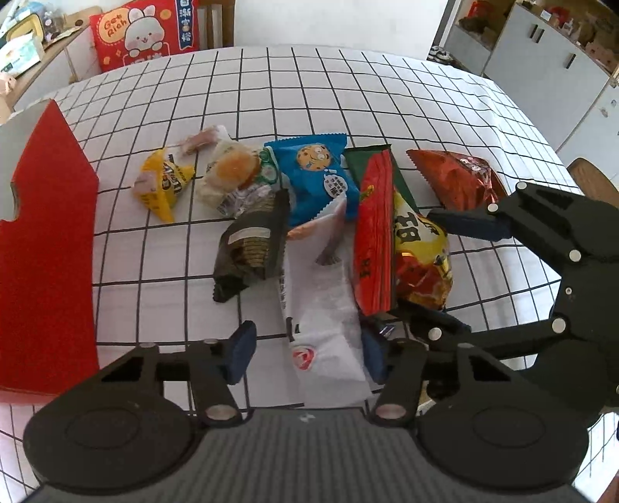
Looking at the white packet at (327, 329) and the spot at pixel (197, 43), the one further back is the spot at pixel (197, 43).
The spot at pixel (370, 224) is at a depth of 0.147 meters.
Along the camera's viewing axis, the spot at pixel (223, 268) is 0.169 meters out.
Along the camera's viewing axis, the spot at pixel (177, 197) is 0.221 meters out.
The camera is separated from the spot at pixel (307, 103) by 0.292 meters.
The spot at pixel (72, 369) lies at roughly 0.124 meters from the camera.
